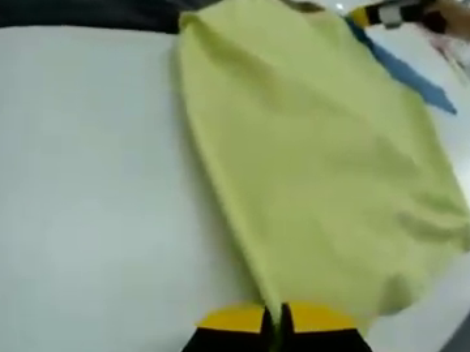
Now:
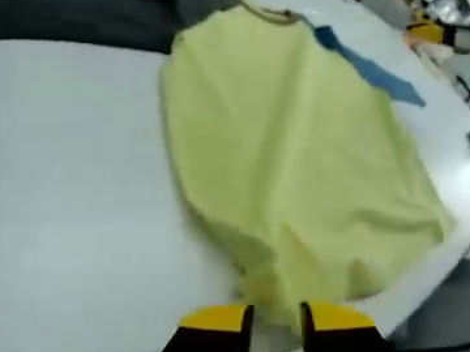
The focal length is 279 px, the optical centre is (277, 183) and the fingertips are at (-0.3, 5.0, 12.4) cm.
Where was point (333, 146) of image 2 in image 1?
[360, 141]
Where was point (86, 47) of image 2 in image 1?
[90, 31]
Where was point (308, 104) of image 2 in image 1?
[334, 95]
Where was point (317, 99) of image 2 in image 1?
[343, 91]
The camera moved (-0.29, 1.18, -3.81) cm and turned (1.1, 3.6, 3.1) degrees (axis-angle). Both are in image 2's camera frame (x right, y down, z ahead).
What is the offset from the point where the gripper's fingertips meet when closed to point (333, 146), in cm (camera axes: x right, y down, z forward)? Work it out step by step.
Same point in image 1: (360, 141)
Lens distortion: small
With the camera's turn undone = (360, 141) rotated by (-1.1, -3.6, -3.1) degrees = (339, 143)
Shift in x = 339 − 333 = 6 px, too small to triangulate
Depth ≈ 27.9 cm
Right of the camera = (x − centre x) × depth / focal length = (333 − 277) × 27.9 / 279 = 5.6 cm
Down from the camera = (y − centre y) × depth / focal length = (146 − 183) × 27.9 / 279 = -3.7 cm
From the fingertips = (right, down, depth) − fingertips = (5.6, -3.7, 27.9) − (-0.3, 5.0, 12.4) = (5.9, -8.7, 15.5) cm
Is that point where the fingertips would close? no
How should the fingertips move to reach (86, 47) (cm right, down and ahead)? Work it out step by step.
Same point in image 1: (90, 31)
Lens distortion: too large to triangulate
Depth ≈ 17.6 cm
Right of the camera ≈ -16.3 cm
Down from the camera ≈ -11.6 cm
From the fingertips = (right, down, depth) − fingertips = (-16.3, -11.6, 17.6) − (-0.3, 5.0, 12.4) = (-16.0, -16.6, 5.2) cm
Is that point where the fingertips would close? no
